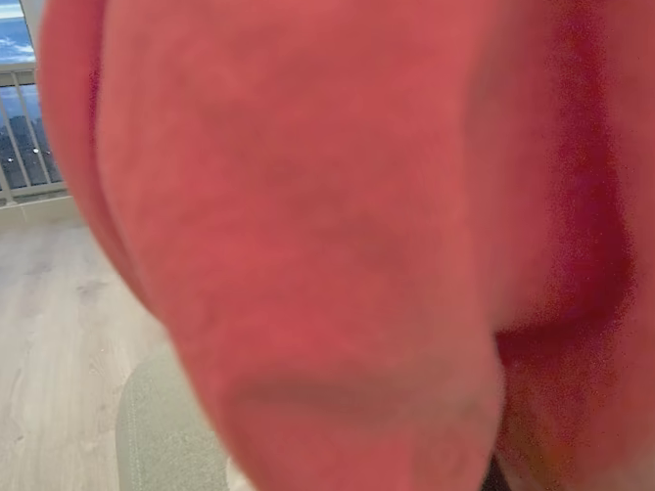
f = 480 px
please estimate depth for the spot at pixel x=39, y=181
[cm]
approx. 359.5 cm
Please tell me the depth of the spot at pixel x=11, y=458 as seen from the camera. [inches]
approx. 40.7 in
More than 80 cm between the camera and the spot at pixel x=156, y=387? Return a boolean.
false
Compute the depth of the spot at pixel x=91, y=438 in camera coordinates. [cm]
approx. 105.2 cm
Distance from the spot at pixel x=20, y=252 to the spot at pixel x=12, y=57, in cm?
approx. 149.9 cm
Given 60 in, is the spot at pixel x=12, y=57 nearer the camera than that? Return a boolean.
false
